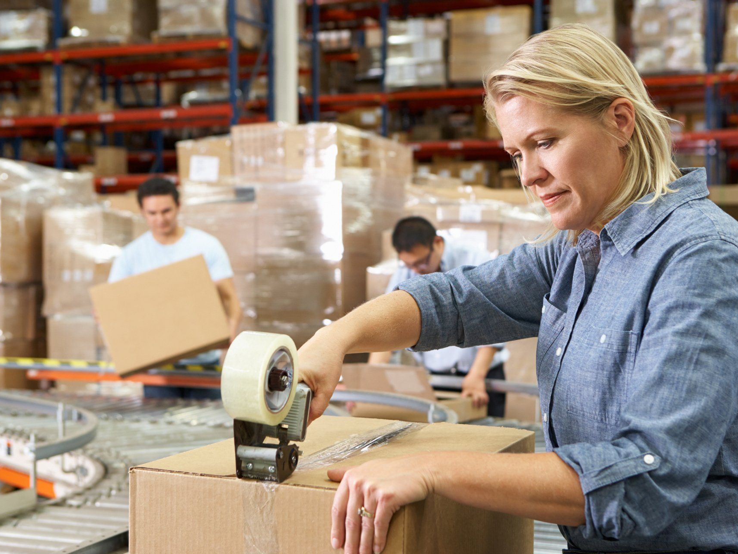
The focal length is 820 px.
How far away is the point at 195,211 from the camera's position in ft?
16.7

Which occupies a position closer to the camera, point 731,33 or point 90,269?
point 90,269

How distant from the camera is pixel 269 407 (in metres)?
1.02

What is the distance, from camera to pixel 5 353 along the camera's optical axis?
5.62 metres

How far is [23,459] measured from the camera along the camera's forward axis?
310cm

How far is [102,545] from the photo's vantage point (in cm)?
165

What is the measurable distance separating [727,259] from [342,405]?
279 cm

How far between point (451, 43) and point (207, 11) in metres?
2.30

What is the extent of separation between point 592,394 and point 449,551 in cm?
28

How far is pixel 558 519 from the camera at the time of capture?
37.8 inches

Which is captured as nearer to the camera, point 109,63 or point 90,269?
point 90,269

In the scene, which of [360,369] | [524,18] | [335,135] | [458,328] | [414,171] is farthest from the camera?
[414,171]

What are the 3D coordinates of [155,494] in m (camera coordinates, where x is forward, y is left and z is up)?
(1.10, 0.29, -0.29)

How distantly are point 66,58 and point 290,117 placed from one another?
2487 millimetres

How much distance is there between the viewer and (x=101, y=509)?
2259mm

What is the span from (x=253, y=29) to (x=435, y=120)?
8.09ft

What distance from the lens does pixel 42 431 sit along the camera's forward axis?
11.0 ft

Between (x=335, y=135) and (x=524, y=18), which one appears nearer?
(x=335, y=135)

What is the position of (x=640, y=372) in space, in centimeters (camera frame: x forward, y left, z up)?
(97, -32, -11)

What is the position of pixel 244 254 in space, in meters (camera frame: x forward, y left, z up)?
(4.93, 0.75, 0.13)

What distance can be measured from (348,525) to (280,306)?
395 cm

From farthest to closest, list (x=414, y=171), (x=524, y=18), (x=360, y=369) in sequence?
1. (x=414, y=171)
2. (x=524, y=18)
3. (x=360, y=369)

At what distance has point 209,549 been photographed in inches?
42.2
